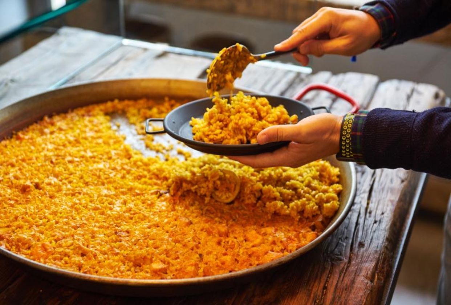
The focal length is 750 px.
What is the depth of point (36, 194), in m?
1.05
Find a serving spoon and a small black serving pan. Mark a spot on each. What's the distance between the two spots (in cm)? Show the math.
Serving spoon: at (233, 66), depth ≈ 109.4 cm
Small black serving pan: at (198, 110), depth ≈ 114.2 cm
Offset in the image plane ≈ 8.2 cm
Depth offset = 114.2 - 109.4 = 4.8 cm
Total distance = sqrt(offset in the image plane^2 + depth offset^2) = sqrt(8.2^2 + 4.8^2) = 9.5 cm
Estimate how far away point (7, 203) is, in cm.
102.5
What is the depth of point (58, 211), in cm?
101.7
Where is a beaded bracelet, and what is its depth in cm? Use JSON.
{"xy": [346, 136], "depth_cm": 97.5}
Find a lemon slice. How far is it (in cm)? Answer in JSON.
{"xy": [227, 187], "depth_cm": 107.2}
